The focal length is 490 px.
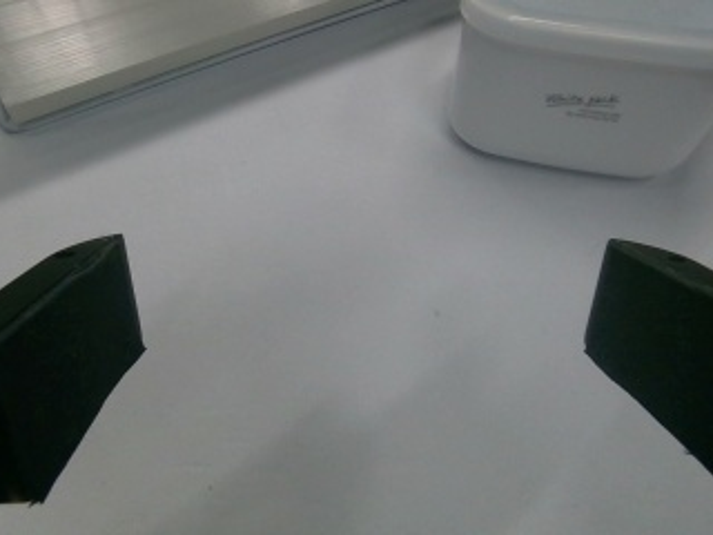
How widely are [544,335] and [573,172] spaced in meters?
0.096

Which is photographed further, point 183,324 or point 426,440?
point 183,324

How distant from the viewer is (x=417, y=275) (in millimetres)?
182

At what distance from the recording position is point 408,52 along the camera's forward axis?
29.3 centimetres

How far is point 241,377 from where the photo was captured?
5.95 inches

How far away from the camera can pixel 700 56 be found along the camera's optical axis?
0.172 metres

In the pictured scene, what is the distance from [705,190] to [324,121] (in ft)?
0.582

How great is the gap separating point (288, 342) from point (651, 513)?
11.3 cm

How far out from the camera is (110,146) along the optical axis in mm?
223

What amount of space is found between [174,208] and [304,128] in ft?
0.256

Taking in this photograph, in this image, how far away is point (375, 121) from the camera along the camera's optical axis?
245mm

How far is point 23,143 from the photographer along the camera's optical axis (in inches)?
8.68

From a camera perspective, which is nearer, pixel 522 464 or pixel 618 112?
pixel 522 464

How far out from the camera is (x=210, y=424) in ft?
0.461

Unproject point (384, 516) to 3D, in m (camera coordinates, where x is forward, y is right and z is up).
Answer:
(0.128, 0.007, -0.066)

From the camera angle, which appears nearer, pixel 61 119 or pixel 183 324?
pixel 183 324

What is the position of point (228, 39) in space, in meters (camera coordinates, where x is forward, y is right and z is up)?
(0.266, -0.072, 0.128)

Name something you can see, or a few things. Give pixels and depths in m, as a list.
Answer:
- container [618, 92]: 0.192 m
